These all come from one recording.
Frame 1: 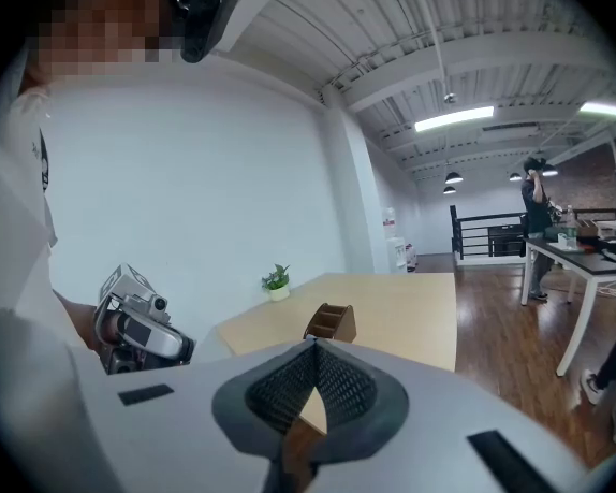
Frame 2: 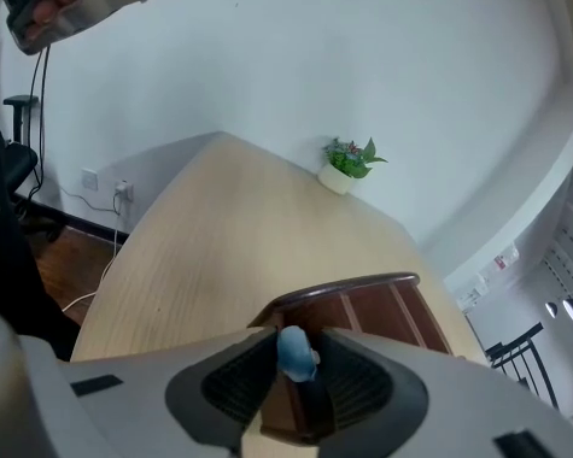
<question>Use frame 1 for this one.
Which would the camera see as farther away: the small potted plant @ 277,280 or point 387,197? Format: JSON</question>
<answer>{"answer": "point 387,197"}</answer>
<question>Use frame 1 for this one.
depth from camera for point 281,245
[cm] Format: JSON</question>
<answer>{"answer_cm": 115.8}</answer>
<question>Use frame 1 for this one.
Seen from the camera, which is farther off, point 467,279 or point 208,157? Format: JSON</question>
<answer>{"answer": "point 467,279"}</answer>
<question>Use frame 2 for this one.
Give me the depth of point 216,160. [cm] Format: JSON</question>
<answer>{"answer_cm": 38.8}</answer>
